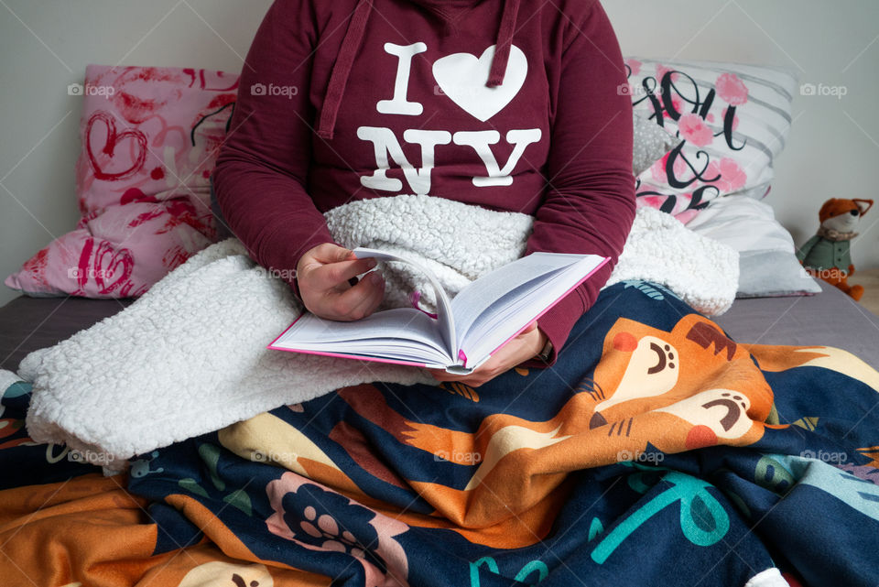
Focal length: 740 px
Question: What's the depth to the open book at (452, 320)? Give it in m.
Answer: Somewhere near 0.545 metres.

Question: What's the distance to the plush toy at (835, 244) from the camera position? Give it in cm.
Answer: It's about 134.8 centimetres away.

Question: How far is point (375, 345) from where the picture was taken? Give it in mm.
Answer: About 575 millimetres from the camera.

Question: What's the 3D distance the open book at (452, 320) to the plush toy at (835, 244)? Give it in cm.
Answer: Somewhere around 107.7 centimetres.

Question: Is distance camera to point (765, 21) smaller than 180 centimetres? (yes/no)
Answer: Yes.

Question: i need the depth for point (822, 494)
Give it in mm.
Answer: Somewhere near 550 millimetres.

